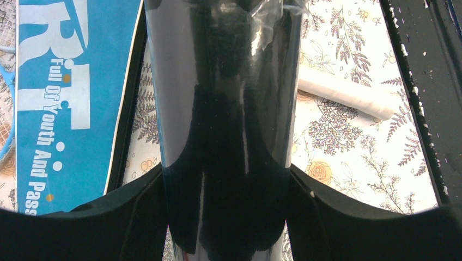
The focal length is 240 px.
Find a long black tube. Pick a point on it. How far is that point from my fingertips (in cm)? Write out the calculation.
Where the fingertips would meet: pixel (228, 162), depth ≈ 14.9 cm
Long black tube: pixel (225, 43), depth ≈ 7.3 cm
Ahead = object depth − fingertip depth = 7.3 − 14.9 = -7.6 cm
Right of the fingertips ≈ 0.0 cm
Down from the fingertips ≈ -4.7 cm
Straight-line distance = √(ahead² + right² + down²) = √((-7.6)² + 0.0² + (-4.7)²) = 8.9 cm
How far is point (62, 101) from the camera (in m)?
0.29
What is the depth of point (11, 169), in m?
0.32
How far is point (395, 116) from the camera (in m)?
0.27
